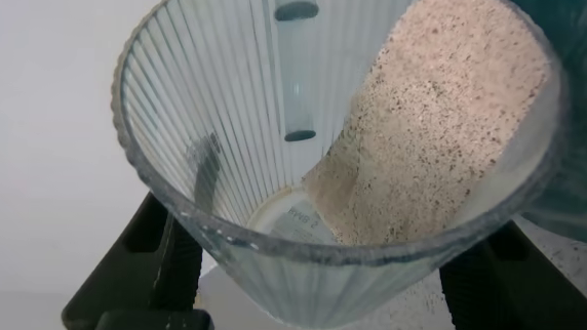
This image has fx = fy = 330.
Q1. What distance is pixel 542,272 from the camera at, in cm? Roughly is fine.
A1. 7 cm.

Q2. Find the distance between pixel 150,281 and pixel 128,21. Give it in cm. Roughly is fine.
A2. 29 cm.

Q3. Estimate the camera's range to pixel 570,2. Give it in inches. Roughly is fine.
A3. 8 in.

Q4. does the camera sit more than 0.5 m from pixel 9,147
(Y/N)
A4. N.

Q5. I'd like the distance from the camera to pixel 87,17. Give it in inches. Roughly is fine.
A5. 11 in.

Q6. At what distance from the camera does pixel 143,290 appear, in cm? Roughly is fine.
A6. 7 cm.

